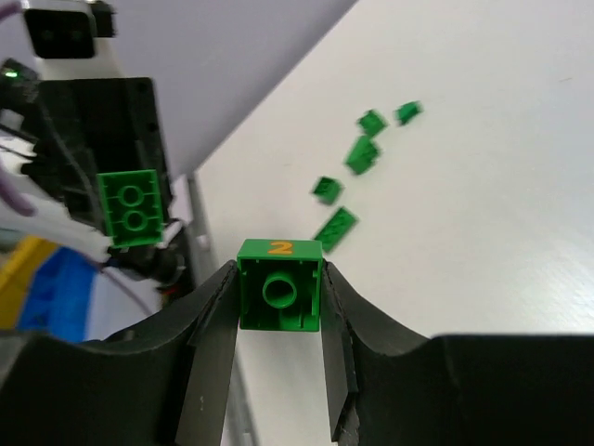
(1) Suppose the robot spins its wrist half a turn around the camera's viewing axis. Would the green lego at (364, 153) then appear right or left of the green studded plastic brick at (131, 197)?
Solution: left
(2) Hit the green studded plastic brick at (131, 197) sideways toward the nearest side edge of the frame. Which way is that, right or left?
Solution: left
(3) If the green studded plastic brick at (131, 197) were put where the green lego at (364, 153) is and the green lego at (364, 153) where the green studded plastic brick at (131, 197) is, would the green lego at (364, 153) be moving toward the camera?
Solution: yes
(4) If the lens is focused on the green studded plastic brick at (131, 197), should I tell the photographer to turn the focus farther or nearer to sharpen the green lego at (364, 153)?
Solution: farther
